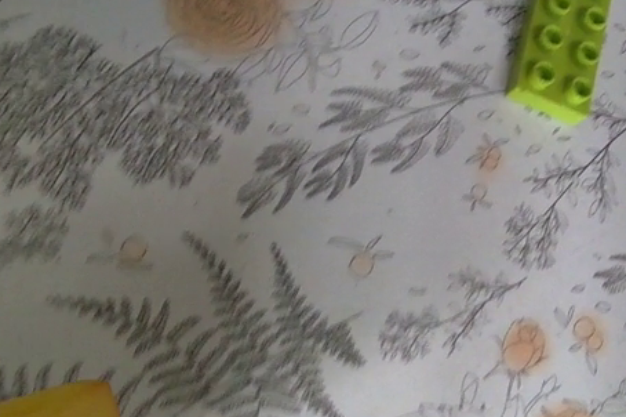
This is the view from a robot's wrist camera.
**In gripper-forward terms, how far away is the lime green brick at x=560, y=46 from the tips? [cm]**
14.1 centimetres

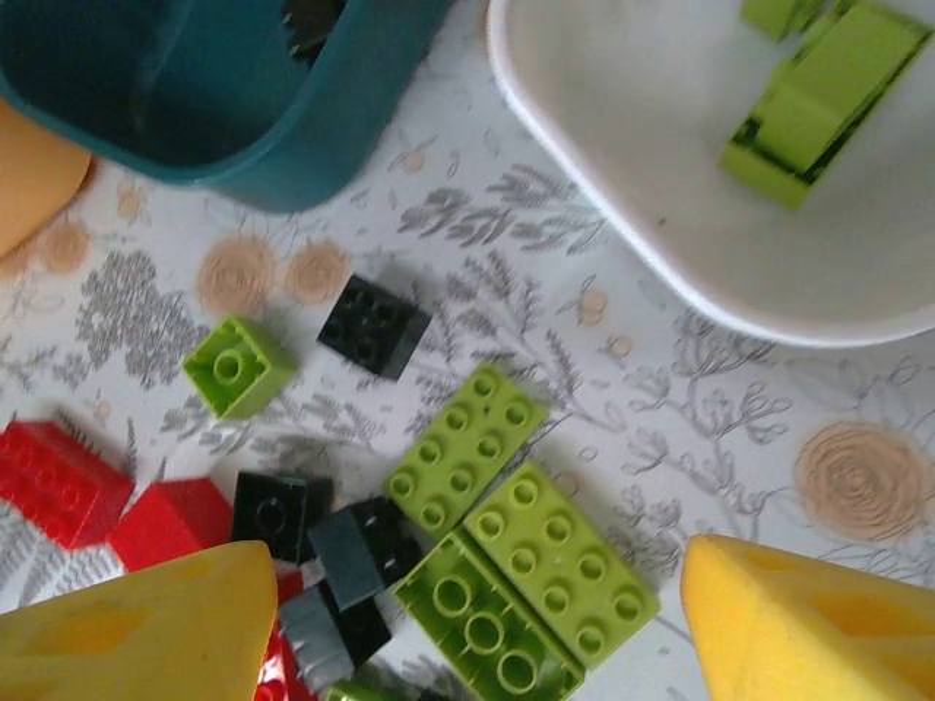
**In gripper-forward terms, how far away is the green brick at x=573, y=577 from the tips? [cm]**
6.9 centimetres

